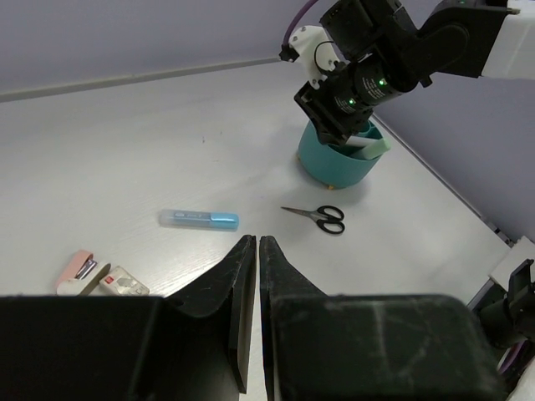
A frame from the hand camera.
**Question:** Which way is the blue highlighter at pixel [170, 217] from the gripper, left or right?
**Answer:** For the blue highlighter at pixel [170, 217], it's left.

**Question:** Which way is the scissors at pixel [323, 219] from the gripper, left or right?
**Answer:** For the scissors at pixel [323, 219], it's right.

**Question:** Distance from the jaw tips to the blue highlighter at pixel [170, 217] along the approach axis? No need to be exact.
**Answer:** 21 cm more.

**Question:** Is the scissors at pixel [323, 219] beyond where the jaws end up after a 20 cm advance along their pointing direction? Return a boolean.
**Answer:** true

